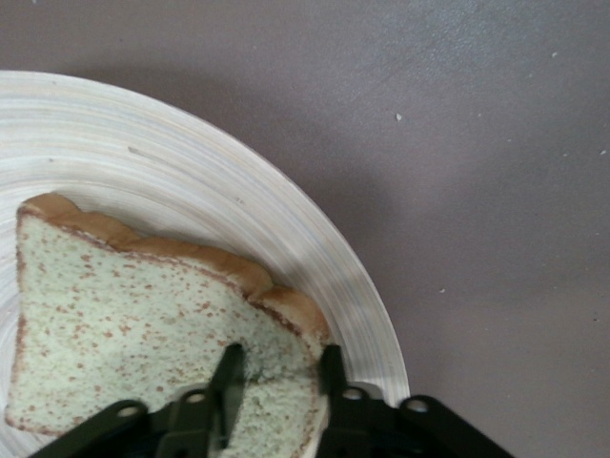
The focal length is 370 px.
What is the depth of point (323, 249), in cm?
13.6
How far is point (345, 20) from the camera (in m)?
0.156
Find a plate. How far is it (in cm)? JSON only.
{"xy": [315, 247], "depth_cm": 13.7}
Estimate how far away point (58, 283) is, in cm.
14.1
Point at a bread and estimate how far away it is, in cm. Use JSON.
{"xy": [124, 323], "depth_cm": 14.6}
